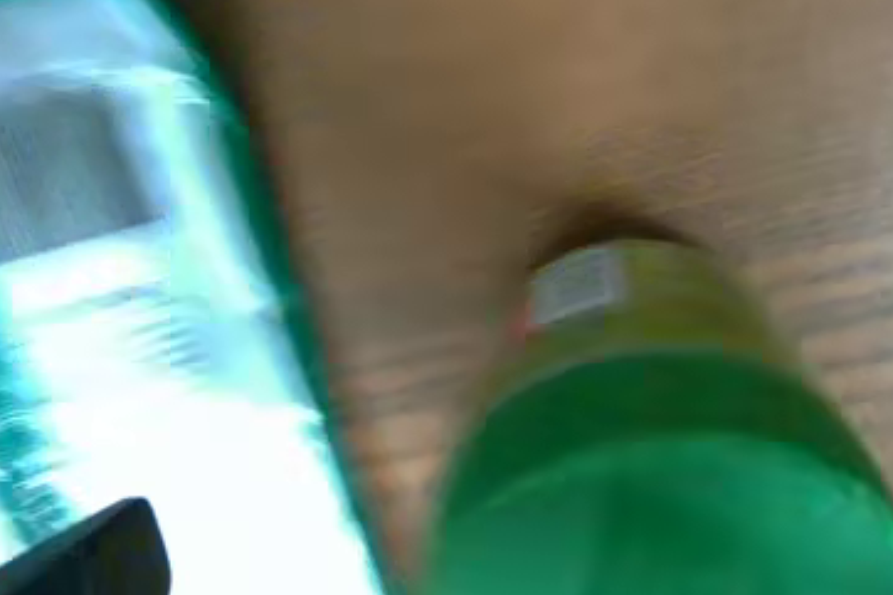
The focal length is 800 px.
how far till the fingertips are even with the packet at [1, 255] 6.7 cm.
how much the gripper must go left-right, up-down and front-back for touching the green-lidded jar at [677, 502]? Right 1.3 cm, up 0.7 cm and back 0.2 cm.
What left/right and up/down correction puts the packet at [1, 255] dead ahead of the jaws? Left 10.9 cm and up 0.4 cm.
